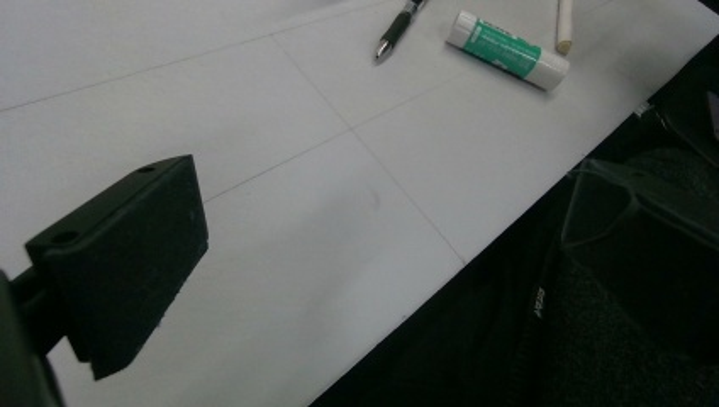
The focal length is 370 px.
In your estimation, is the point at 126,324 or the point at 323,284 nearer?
the point at 126,324

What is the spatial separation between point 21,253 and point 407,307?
16.9cm

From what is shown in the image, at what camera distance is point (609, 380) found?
19.4 centimetres

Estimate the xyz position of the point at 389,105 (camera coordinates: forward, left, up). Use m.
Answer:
(0.249, -0.021, 0.066)

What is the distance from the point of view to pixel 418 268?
198 millimetres

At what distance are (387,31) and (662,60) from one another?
0.32 metres

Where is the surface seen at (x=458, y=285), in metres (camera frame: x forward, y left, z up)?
(0.221, -0.061, -0.050)

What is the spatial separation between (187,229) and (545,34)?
1.244 feet

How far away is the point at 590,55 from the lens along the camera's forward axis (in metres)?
0.35

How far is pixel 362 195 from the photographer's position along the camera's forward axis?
0.690ft

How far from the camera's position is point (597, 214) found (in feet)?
0.26

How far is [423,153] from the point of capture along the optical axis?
9.36 inches

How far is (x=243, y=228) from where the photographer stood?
0.18 meters

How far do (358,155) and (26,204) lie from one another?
0.16 m

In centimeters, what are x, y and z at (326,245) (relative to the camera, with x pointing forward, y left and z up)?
(19.0, 1.6, -2.2)

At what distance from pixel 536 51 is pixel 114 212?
0.31 metres

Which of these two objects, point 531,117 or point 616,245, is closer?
point 616,245

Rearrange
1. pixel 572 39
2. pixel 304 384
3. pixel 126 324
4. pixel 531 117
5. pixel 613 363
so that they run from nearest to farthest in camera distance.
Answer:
1. pixel 126 324
2. pixel 304 384
3. pixel 613 363
4. pixel 531 117
5. pixel 572 39

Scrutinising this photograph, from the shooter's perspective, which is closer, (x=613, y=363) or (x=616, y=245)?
(x=616, y=245)

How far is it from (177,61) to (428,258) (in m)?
0.19

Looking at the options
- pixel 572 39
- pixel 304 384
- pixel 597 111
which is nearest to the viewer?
pixel 304 384

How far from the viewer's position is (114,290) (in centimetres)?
6.1

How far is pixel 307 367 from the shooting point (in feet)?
0.53
